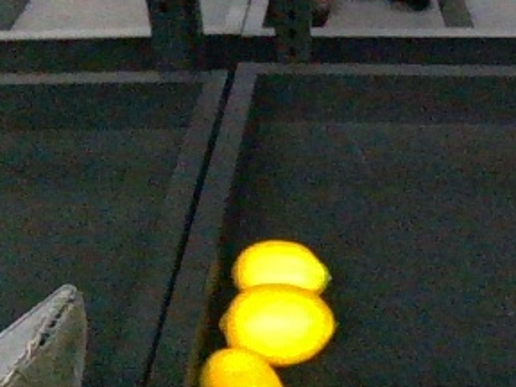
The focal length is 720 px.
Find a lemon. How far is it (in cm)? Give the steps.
Location: (275, 326)
Edges: (232, 302), (325, 344)
Apparent span = √((325 - 232)² + (344 - 302)²) = 102 px
True span ≈ 8.4 cm
Distance from the camera = focal length × true span / apparent span = 720 × 8.4 / 102 = 59.3 cm
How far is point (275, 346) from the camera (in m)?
0.569
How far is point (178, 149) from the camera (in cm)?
86.5
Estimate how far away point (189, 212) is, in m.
0.671
